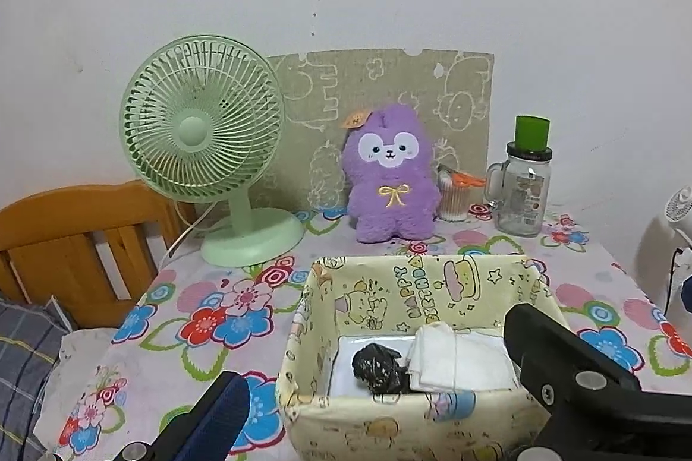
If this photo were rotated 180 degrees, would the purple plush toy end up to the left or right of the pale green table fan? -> Left
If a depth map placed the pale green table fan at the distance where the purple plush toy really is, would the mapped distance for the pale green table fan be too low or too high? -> Too high
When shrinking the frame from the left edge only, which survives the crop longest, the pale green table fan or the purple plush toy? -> The purple plush toy
